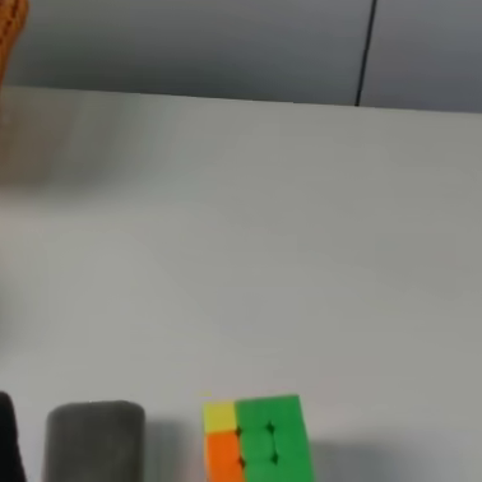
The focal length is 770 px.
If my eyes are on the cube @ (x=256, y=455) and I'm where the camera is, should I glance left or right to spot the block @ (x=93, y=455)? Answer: Left
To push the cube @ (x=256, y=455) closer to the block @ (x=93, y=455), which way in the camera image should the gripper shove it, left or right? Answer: Left
